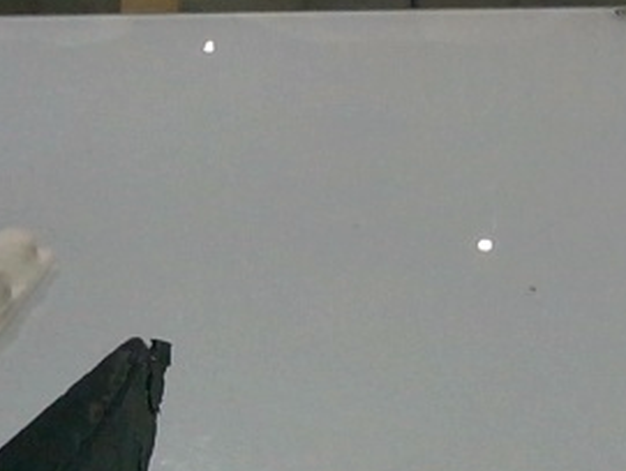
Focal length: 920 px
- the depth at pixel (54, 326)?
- 53.1 centimeters
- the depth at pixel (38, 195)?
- 65.2 centimeters
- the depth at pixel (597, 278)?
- 53.2 centimeters
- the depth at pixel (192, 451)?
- 44.9 centimeters
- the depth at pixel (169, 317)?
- 53.1 centimeters
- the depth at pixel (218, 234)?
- 59.6 centimeters
